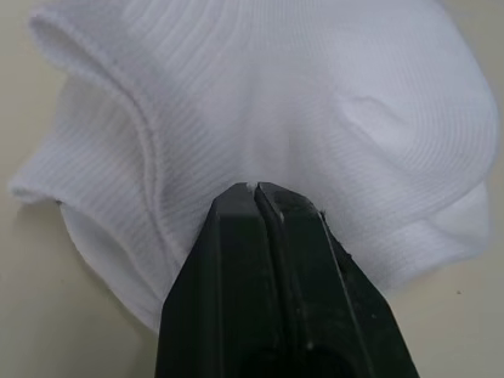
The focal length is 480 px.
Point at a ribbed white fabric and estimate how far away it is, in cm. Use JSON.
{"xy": [228, 52], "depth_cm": 10.5}
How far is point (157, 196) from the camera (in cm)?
8.6
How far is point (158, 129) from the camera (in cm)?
8.8
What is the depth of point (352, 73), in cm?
10.7
